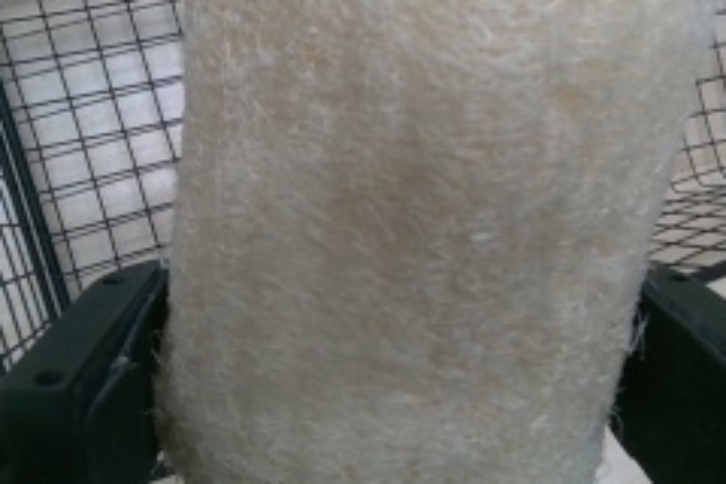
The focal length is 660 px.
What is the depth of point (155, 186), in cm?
20.9
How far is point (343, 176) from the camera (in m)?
0.064
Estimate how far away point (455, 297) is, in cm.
6.6
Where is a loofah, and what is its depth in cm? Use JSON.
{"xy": [446, 43], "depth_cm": 5.8}
